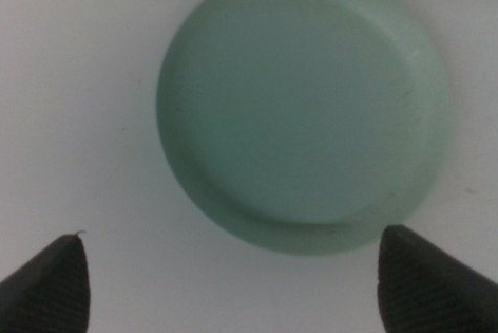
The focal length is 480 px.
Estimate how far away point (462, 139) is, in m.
0.33
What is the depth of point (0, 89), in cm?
31.6
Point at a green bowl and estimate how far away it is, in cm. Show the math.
Pixel: (303, 100)
Endpoints: (199, 5), (408, 215)
Apparent size = sqrt((408 - 199)^2 + (215 - 5)^2) = 296 px
Actual size ≈ 19.8 cm
Distance from the camera = focal length * actual size / apparent size = 480 * 19.8 / 296 = 32.1 cm
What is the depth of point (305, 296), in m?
0.31
